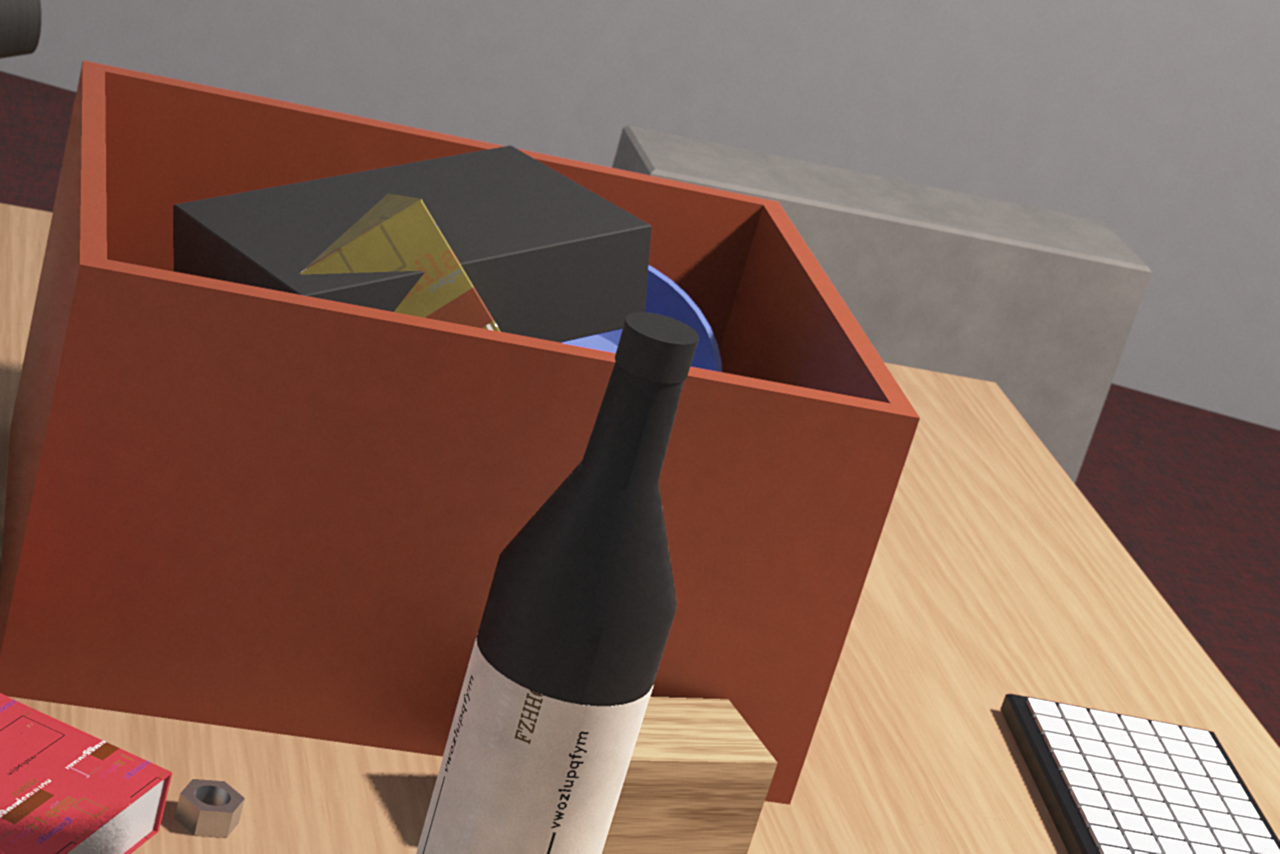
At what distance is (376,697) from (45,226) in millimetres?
649

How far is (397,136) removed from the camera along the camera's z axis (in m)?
1.480

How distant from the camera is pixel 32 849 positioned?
1095 mm

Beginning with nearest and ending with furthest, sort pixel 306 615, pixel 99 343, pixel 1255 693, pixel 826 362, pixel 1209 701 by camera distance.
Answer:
pixel 99 343 → pixel 306 615 → pixel 826 362 → pixel 1209 701 → pixel 1255 693

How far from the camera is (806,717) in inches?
52.91

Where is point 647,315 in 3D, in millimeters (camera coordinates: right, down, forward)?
(3, -44, 1067)

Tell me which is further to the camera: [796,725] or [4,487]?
[4,487]

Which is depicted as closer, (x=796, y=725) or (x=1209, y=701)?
(x=796, y=725)

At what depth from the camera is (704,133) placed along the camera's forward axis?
4565mm

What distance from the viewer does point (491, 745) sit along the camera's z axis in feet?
3.590

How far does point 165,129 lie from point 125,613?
1.054 ft

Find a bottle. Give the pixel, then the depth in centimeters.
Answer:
(571, 632), 106.7 centimeters

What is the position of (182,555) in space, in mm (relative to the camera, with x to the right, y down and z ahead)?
(-212, 60, 1244)

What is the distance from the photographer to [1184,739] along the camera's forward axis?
1521 mm

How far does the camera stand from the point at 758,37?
4499mm

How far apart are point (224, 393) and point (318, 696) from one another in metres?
0.166

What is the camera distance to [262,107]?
1459 mm

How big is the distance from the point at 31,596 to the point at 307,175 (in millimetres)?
339
